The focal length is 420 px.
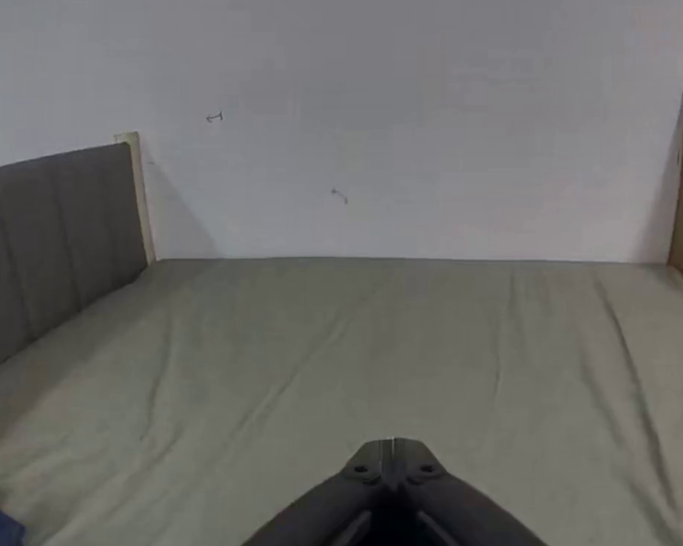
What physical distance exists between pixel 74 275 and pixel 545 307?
1.021 m

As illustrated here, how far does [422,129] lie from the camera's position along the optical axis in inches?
37.91

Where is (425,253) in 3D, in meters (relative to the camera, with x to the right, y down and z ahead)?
(0.217, -0.051, 1.068)

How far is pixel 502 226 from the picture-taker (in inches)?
39.69

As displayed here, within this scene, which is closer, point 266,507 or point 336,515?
point 336,515

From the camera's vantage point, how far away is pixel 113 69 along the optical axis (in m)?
1.038

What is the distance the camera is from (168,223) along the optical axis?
117.5cm

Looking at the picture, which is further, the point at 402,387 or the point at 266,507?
the point at 402,387

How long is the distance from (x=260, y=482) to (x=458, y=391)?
0.279 m

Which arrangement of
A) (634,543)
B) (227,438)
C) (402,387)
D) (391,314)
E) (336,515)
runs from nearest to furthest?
1. (336,515)
2. (634,543)
3. (227,438)
4. (402,387)
5. (391,314)

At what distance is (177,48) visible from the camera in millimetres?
990

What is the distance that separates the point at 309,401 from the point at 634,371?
0.476 metres

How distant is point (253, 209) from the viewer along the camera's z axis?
3.648ft

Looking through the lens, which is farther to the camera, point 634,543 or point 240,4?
point 240,4

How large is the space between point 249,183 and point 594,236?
929 millimetres

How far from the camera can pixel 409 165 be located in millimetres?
999

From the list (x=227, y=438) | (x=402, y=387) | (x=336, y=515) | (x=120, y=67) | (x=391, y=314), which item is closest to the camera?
(x=336, y=515)

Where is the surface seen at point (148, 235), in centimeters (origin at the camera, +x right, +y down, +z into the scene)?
(-57.5, -10.9, 117.0)

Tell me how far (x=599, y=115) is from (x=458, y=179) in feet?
1.325

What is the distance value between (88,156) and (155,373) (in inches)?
24.33

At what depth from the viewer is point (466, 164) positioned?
97.2 centimetres

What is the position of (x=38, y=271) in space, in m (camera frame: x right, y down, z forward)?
(-0.644, -0.002, 0.752)

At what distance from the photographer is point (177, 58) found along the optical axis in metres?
1.000
